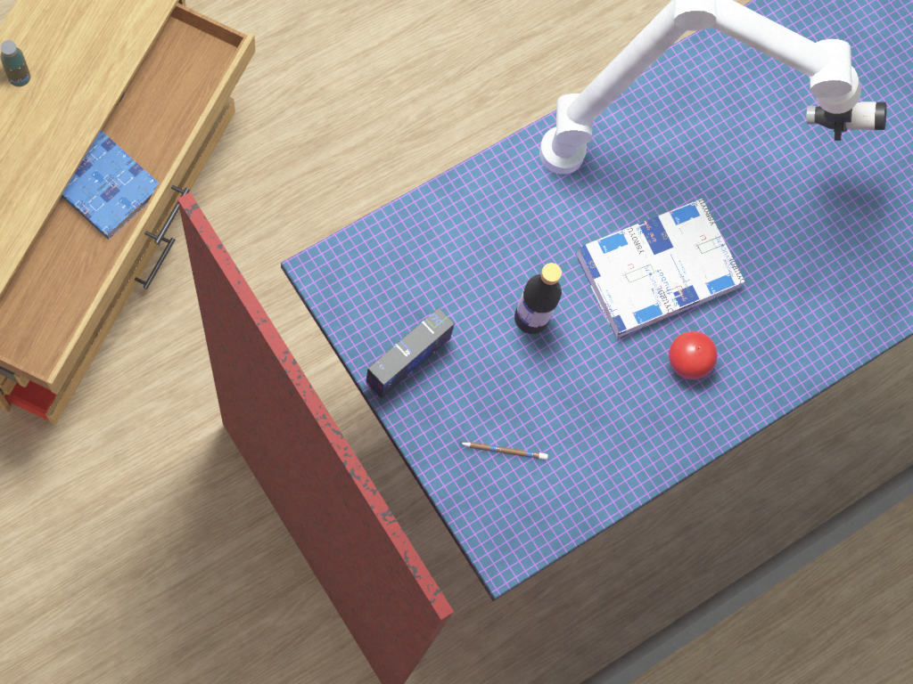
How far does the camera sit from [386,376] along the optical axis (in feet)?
8.452

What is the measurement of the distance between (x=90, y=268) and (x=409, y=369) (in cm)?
86.1

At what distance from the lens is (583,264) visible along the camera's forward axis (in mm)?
2743

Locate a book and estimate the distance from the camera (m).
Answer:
(659, 268), 2.731 m

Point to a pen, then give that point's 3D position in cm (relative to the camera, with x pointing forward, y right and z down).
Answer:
(505,450), at (263.8, 8.2, 17.9)

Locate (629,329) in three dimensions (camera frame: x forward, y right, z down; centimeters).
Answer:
(269.8, 29.2, -2.2)

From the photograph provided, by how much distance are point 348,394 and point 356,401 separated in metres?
0.023

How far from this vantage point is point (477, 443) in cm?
263.7

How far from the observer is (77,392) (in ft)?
11.394

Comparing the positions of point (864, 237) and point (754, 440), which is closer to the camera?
point (864, 237)

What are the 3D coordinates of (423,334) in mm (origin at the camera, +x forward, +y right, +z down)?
(2602, -54, -12)

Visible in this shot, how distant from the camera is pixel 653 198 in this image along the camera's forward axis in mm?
2805

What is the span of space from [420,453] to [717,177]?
73.1 centimetres

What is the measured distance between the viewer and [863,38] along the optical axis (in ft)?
9.633

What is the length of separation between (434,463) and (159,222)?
1170 millimetres

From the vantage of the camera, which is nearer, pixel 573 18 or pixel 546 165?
pixel 546 165

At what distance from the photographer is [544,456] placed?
2.641 m

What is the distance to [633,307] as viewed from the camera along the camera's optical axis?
106.51 inches
